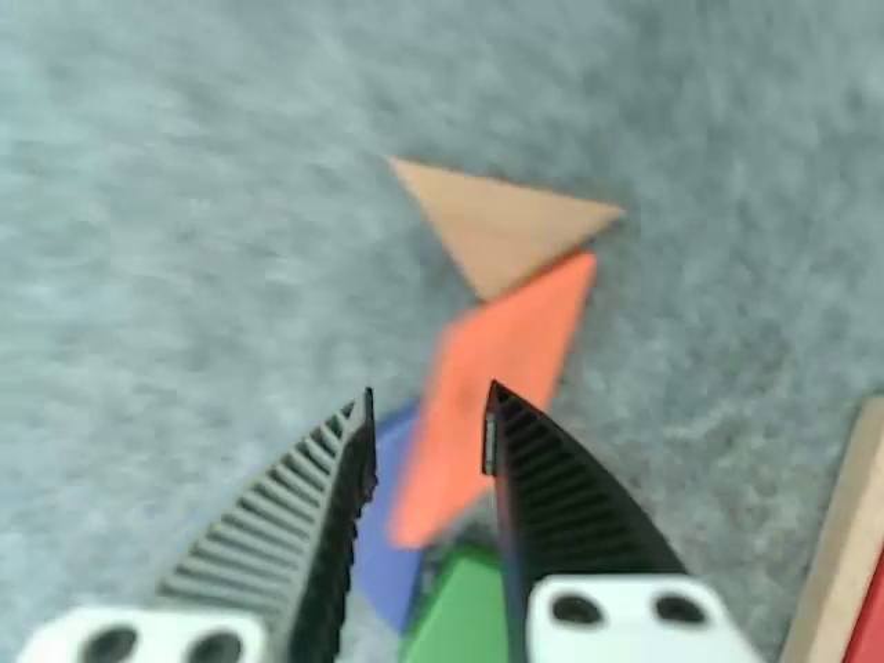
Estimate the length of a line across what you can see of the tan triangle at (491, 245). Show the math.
Real span ≈ 2.5 cm
Opposite edges: (480, 299), (505, 182)
Span in pixels = √((505 - 480)² + (299 - 182)²) = 120 px
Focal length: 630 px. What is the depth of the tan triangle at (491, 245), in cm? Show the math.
Depth = focal length × real span / span in pixels = 630 × 2.5 / 120 = 13.1 cm
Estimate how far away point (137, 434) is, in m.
0.14
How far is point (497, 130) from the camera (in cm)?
12.6
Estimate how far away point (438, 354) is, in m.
0.14
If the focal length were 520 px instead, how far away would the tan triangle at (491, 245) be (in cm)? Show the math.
Depth = focal length × real span / span in pixels = 520 × 2.5 / 120 = 10.8 cm
